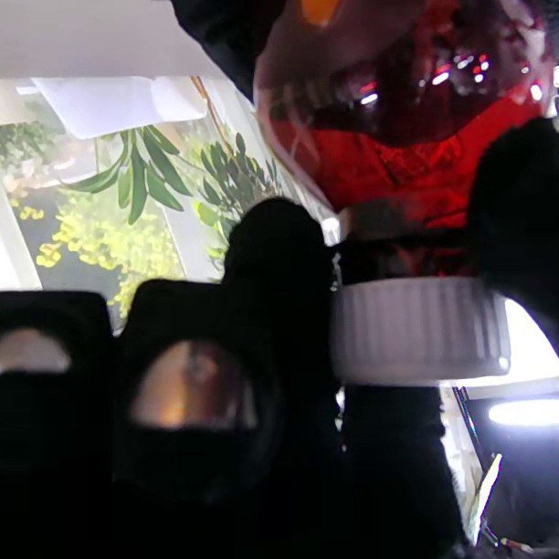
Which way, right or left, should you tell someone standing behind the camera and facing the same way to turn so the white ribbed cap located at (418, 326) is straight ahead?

Right.

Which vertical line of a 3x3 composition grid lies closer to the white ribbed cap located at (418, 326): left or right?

Right.

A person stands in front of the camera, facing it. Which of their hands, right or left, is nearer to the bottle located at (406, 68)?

Left.

